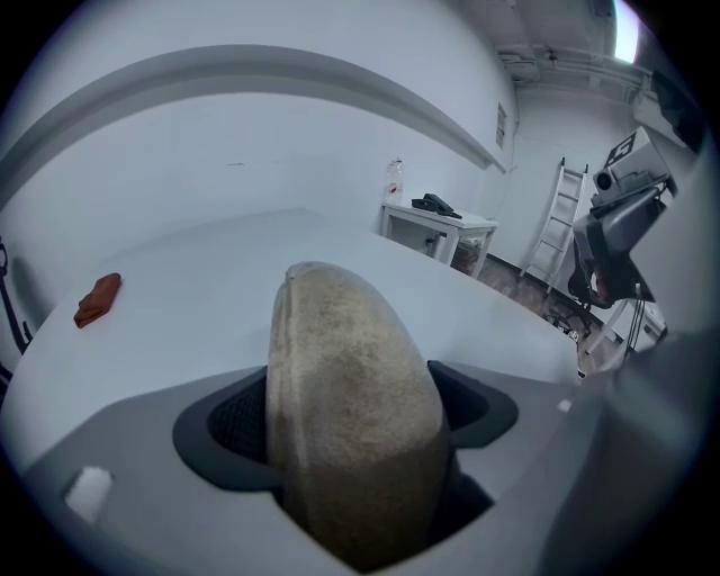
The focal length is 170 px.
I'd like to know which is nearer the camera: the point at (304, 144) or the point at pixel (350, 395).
That would be the point at pixel (350, 395).
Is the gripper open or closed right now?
Partly open, around a beige object
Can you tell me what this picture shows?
A fisheye view from a gripper shows a worn, beige rounded object up close, with a white table, a folded reddish-brown item, a small side table and a ladder in a white room.
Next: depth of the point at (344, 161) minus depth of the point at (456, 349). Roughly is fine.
The gap is 25 inches.
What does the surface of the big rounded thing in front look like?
It is beige and mottled, with darker, dirty-looking patches.
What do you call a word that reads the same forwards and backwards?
A palindrome
